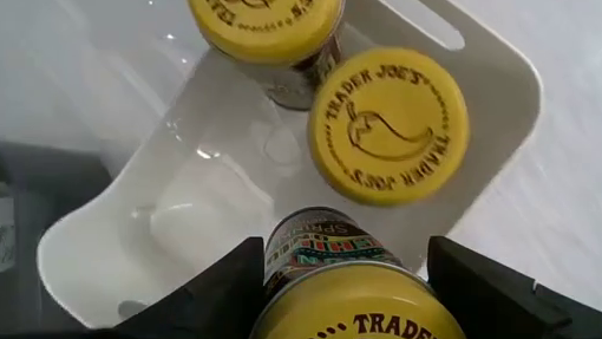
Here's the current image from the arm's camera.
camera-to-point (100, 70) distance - 9.8 inches
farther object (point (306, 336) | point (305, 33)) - point (305, 33)
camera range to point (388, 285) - 2.9 inches
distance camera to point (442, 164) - 4.5 inches
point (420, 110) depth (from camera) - 4.5 inches
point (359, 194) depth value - 4.6 inches
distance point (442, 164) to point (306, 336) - 2.8 inches
